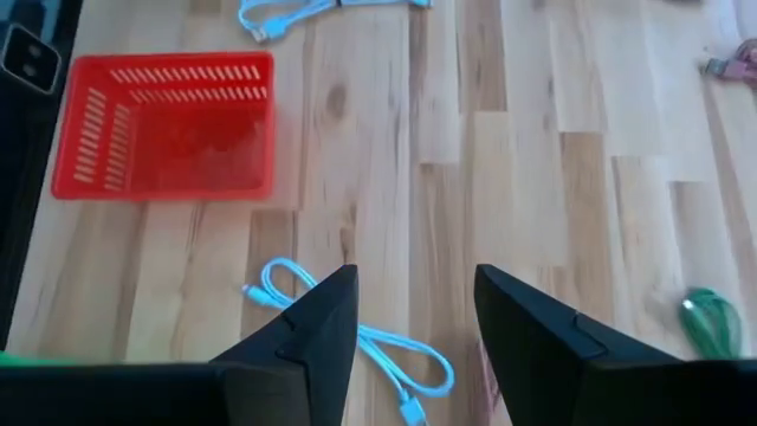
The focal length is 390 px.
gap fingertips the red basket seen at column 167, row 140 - 313 mm
